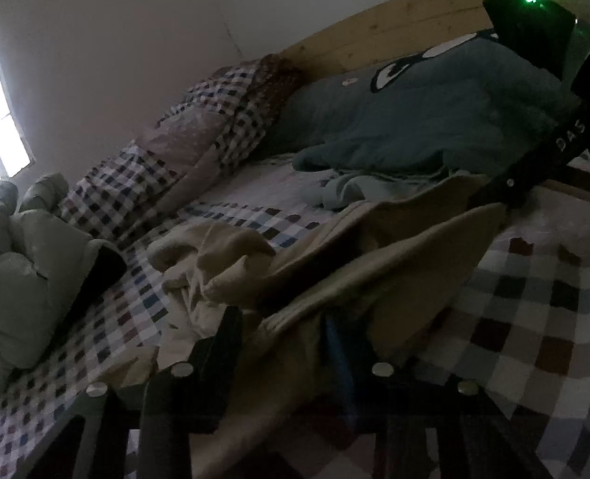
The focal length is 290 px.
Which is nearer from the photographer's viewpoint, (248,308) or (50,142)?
(248,308)

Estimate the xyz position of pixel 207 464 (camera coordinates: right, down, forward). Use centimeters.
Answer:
(-3.7, 10.1, 9.6)

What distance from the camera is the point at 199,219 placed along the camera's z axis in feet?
2.037

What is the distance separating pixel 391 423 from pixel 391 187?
11.37 inches

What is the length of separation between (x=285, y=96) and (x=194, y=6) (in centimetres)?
87.5

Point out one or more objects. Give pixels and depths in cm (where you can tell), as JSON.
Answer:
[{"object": "pale green puffy duvet", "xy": [11, 273]}, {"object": "wooden headboard", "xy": [401, 29], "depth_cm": 68.3}, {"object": "plain pale wall", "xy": [134, 10]}, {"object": "patchwork checked quilt", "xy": [171, 160], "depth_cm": 74.8}]

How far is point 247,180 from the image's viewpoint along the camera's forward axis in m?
0.798

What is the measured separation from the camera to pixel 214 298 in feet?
0.484

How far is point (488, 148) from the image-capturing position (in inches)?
9.45

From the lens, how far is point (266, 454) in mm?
130

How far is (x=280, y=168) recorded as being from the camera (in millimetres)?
779

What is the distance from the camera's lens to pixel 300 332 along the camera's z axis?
11.8 centimetres

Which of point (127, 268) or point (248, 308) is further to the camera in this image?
point (127, 268)

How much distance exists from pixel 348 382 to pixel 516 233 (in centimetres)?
22.8

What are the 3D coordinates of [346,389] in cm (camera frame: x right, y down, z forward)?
(1.6, 4.4, 7.6)

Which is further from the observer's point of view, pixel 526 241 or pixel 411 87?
pixel 411 87

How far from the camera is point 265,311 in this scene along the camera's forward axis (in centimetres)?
14.8

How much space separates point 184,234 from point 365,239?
15.6 centimetres
